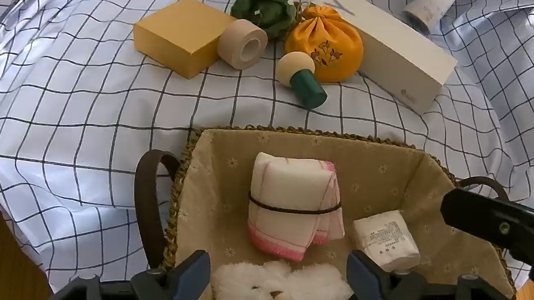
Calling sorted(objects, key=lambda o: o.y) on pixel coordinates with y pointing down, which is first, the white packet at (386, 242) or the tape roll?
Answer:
The tape roll.
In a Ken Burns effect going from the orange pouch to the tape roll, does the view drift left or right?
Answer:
Left.
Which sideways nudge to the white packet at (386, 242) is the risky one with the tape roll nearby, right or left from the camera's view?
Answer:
Left.
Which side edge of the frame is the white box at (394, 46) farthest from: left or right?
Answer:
Left.
